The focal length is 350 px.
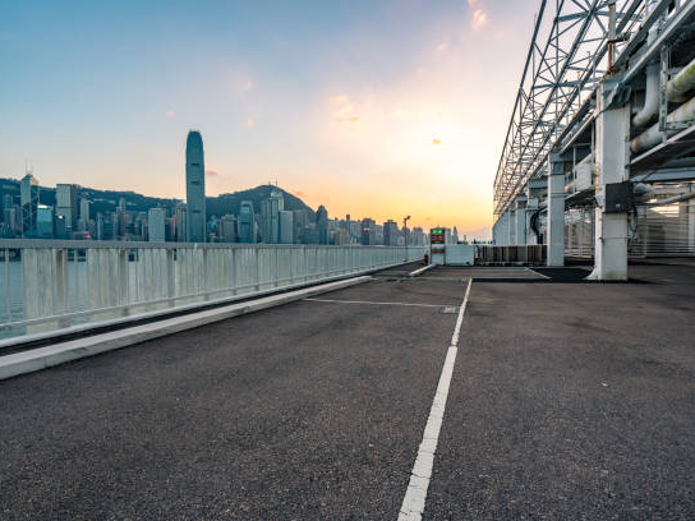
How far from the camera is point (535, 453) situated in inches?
93.6

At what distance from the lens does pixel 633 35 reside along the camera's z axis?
42.8 feet

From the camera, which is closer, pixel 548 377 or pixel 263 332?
pixel 548 377

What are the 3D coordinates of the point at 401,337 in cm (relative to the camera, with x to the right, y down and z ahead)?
(85, 122, 553)

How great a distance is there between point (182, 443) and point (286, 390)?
3.73ft

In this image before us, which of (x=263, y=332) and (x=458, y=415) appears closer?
(x=458, y=415)

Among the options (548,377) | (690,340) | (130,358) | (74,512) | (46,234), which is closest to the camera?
(74,512)

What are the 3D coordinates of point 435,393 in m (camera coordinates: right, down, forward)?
(0.84, 1.28, 3.36)

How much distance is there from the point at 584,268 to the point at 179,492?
2703 cm

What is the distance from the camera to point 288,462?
7.42 feet

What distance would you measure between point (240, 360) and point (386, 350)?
1.94 m

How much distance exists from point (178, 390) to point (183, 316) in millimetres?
3452

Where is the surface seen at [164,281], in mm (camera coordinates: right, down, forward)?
(-3686, 426, 6956)

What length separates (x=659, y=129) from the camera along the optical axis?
1136 cm

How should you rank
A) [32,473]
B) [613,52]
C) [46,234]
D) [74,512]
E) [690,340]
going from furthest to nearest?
[46,234], [613,52], [690,340], [32,473], [74,512]

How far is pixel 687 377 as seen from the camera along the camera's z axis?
3.81 m

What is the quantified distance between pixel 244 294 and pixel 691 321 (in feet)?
31.0

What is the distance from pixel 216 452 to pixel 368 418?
1180 millimetres

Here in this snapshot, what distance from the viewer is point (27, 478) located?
210 cm

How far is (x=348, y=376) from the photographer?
152 inches

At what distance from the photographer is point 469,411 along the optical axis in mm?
2982

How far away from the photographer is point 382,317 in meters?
7.17
